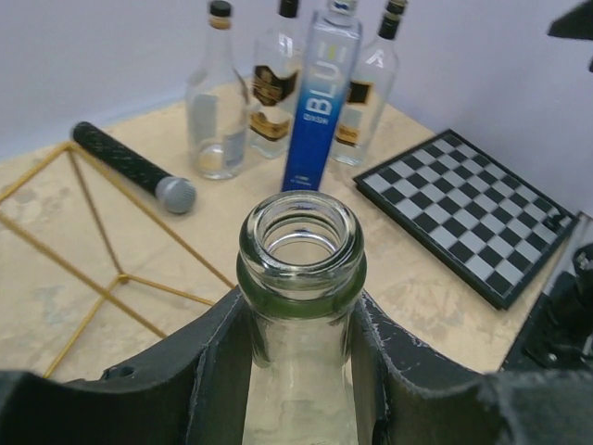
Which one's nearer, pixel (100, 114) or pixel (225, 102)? pixel (225, 102)
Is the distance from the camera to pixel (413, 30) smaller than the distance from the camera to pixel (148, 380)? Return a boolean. False
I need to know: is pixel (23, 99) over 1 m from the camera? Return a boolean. False
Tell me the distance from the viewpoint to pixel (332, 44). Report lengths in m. The depth is 0.457 m.
